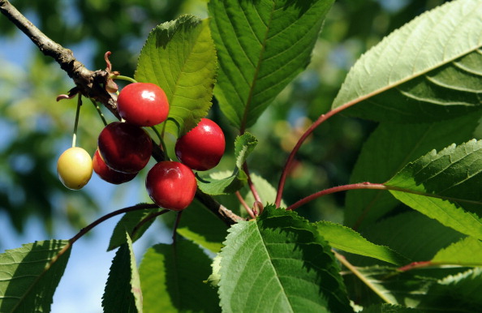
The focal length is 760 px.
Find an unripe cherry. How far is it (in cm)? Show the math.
Location: (75, 168)
Endpoints: (73, 189), (75, 147)
Size in pixels = √((75 − 73)² + (189 − 147)²) = 42 px
Actual size ≈ 1.6 cm
Distance from the camera = focal length × actual size ÷ size in pixels = 760 × 1.6 ÷ 42 = 29.0 cm
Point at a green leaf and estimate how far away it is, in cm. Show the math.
Location: (394, 158)
Endpoints: (344, 220), (479, 114)
Size in pixels = √((479 − 344)² + (220 − 114)²) = 172 px
Actual size ≈ 7.6 cm
Distance from the camera = focal length × actual size ÷ size in pixels = 760 × 7.6 ÷ 172 = 33.6 cm
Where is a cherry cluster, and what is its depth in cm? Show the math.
Location: (138, 151)
Endpoints: (60, 157), (224, 149)
Size in pixels = √((224 − 60)² + (157 − 149)²) = 164 px
Actual size ≈ 5.8 cm
Distance from the camera = focal length × actual size ÷ size in pixels = 760 × 5.8 ÷ 164 = 26.9 cm
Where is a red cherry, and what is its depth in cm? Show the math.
Location: (125, 147)
Endpoints: (100, 134), (148, 160)
Size in pixels = √((148 − 100)² + (160 − 134)²) = 55 px
Actual size ≈ 1.9 cm
Distance from the camera = focal length × actual size ÷ size in pixels = 760 × 1.9 ÷ 55 = 26.3 cm
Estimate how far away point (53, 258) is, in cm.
29.8
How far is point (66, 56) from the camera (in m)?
0.268
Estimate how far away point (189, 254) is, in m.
0.335
